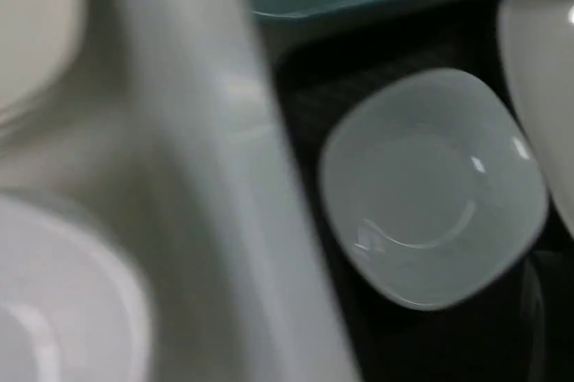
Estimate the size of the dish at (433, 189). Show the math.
Physical size ≈ 12.2 cm
Opposite edges: (371, 97), (490, 281)
Apparent size = √((490 − 371)² + (281 − 97)²) = 219 px
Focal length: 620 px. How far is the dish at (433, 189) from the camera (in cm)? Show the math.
Depth = focal length × physical size ÷ apparent size = 620 × 12.2 ÷ 219 = 34.5 cm
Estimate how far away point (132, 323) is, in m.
0.195
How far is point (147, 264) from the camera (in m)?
0.305
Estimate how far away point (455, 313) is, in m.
0.352
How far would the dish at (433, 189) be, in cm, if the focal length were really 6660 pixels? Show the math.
Depth = focal length × physical size ÷ apparent size = 6660 × 12.2 ÷ 219 = 371.0 cm
